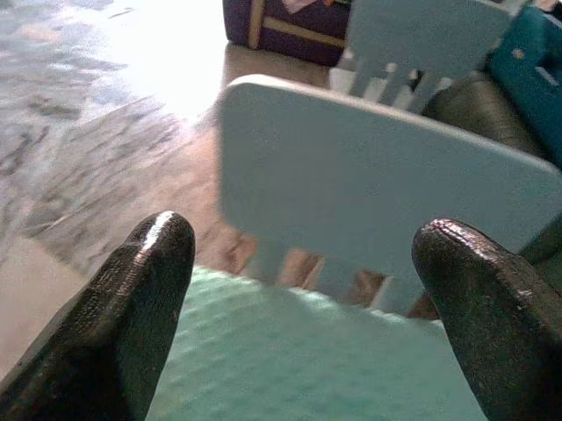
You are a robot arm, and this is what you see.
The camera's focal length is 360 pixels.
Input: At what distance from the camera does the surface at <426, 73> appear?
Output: around 954 mm
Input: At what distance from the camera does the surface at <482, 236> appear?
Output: around 87 mm
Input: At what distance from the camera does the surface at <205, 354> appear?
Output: around 347 mm
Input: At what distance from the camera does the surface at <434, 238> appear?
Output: around 96 mm
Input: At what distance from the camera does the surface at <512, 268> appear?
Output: around 73 mm
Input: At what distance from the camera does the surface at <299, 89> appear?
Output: around 350 mm
